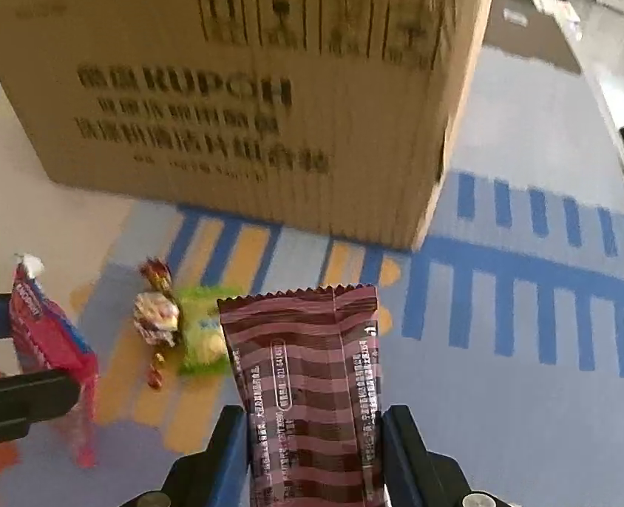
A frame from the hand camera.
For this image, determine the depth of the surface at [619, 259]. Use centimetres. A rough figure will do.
approx. 23 cm
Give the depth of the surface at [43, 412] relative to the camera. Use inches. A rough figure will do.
approx. 5 in
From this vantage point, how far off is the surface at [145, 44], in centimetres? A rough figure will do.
approx. 16 cm
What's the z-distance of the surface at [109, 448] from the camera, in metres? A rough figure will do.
approx. 0.17 m
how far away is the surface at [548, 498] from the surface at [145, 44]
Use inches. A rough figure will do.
approx. 10 in
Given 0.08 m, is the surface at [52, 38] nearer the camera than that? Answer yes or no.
no
